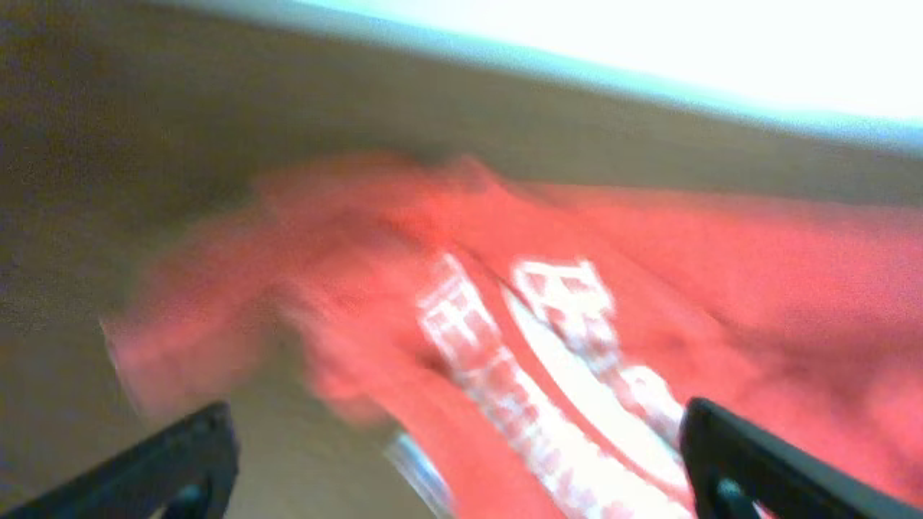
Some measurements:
### How far forward until the jaws are level with the red cloth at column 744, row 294?
(a) 34.1 centimeters (b) 20.3 centimeters (c) 12.1 centimeters (d) 57.2 centimeters
b

### Which way should the end effector shift to line up with the red cloth, left or right?
(a) left (b) right
b

